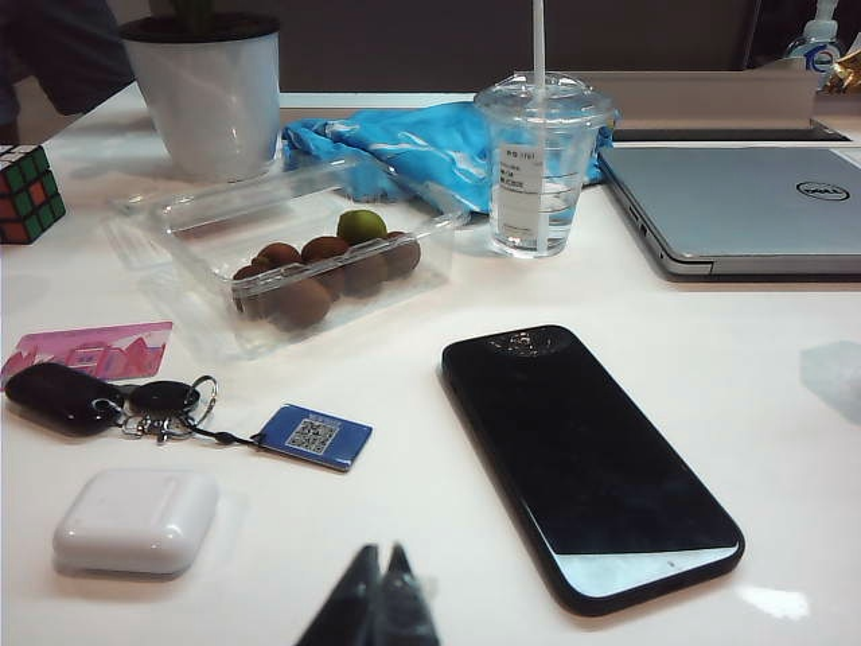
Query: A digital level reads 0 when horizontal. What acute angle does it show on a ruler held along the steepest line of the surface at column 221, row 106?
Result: approximately 78 deg
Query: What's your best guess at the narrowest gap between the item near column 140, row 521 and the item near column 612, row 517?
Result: approximately 11.6 cm
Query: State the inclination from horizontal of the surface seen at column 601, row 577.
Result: approximately 3 deg
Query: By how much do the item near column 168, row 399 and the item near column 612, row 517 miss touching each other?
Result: approximately 12.6 cm
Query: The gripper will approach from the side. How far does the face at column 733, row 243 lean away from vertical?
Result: approximately 89 deg
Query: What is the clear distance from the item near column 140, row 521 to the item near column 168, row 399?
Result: approximately 5.2 cm
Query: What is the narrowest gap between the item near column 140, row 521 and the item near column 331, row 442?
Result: approximately 3.5 cm
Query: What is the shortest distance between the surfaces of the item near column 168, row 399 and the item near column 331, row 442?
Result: approximately 4.0 cm
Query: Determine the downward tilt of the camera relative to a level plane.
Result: approximately 34 deg
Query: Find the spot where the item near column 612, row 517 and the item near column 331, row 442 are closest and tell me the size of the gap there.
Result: approximately 4.6 cm
